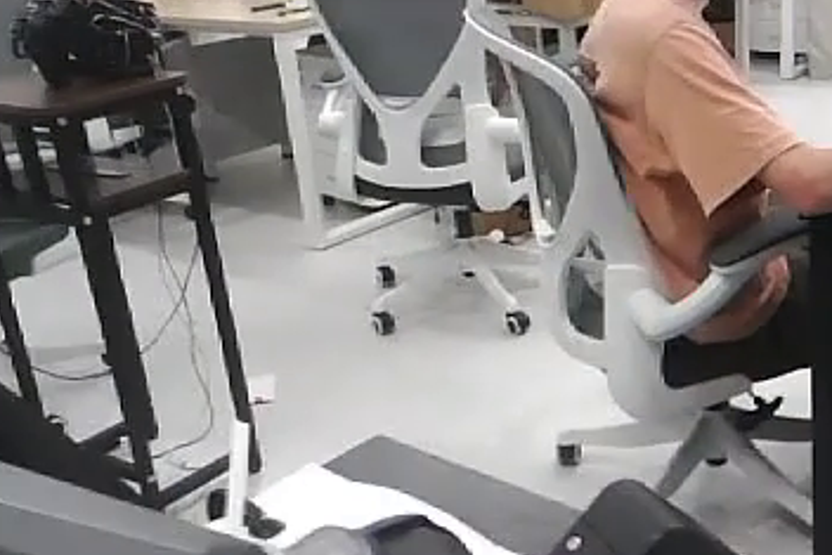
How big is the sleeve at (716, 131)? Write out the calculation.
Actual size: about 22.3 cm
Endpoints: (653, 53), (754, 178)
Size in the image = sqrt((754 - 653)^2 + (178 - 53)^2) = 161 px
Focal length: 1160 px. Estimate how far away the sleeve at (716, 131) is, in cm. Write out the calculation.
Distance from the camera = focal length * actual size / size in the image = 1160 * 22.3 / 161 = 160.7 cm
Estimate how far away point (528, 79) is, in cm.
173.5
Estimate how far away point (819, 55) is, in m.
5.72
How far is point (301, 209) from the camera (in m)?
4.28
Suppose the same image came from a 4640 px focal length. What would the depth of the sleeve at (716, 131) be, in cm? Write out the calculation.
Distance from the camera = focal length * actual size / size in the image = 4640 * 22.3 / 161 = 642.7 cm
